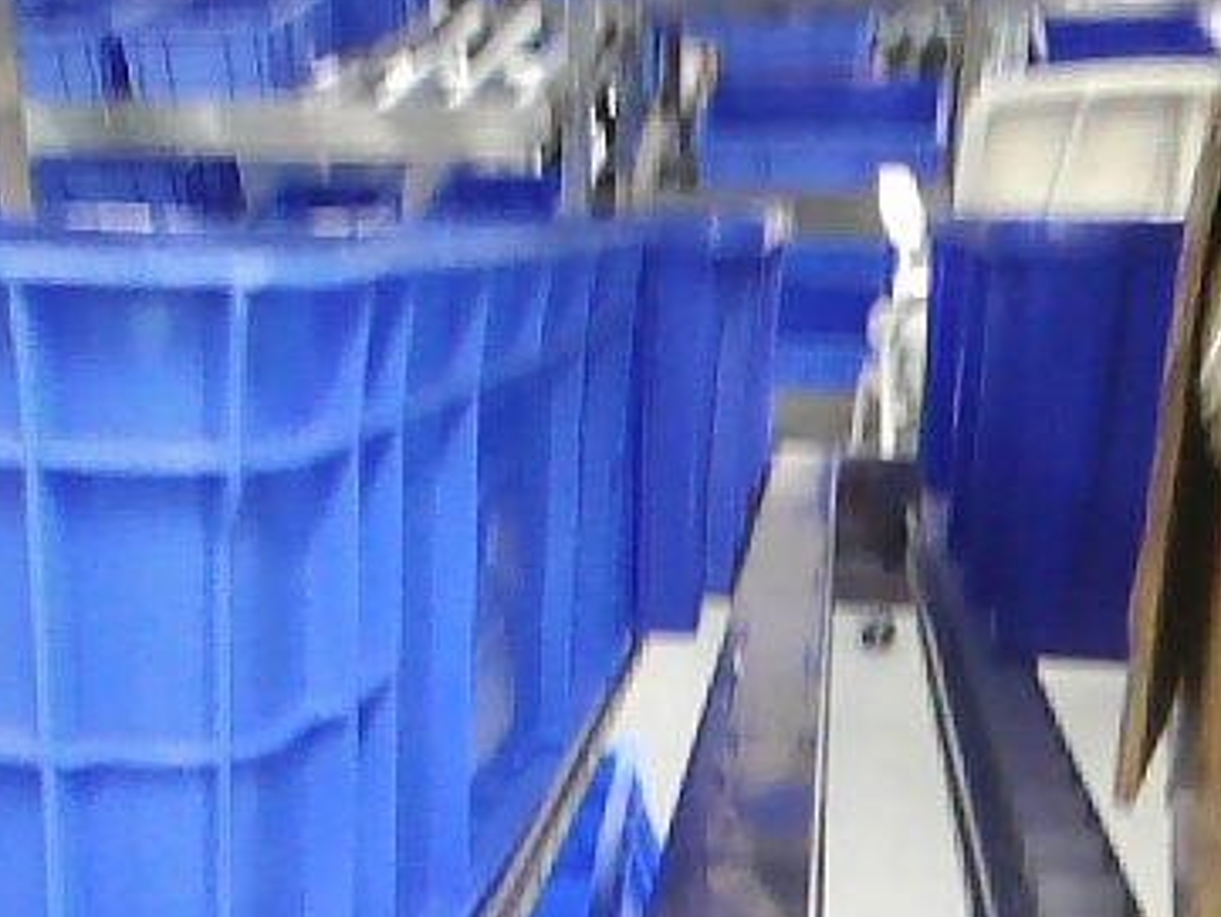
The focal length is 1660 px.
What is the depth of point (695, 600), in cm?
70.8
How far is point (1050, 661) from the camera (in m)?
0.662
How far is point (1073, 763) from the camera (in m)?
0.559
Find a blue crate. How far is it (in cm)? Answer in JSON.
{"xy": [1050, 333], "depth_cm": 63.3}
